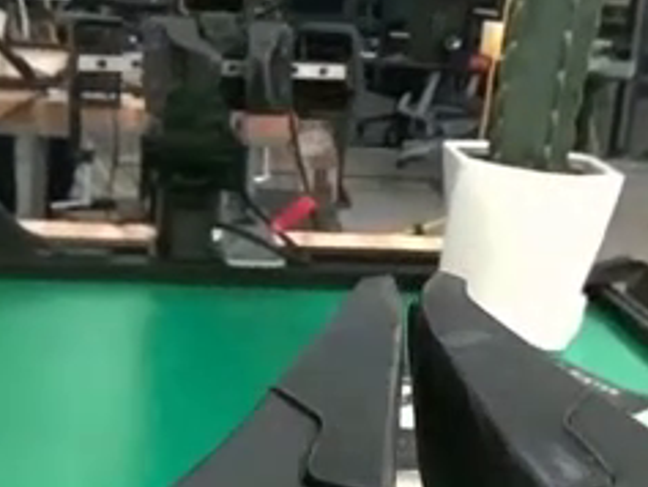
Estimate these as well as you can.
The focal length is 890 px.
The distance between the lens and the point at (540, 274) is 64.6 cm.
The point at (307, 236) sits 84.2 cm from the camera.
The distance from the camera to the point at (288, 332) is 66.4 cm.
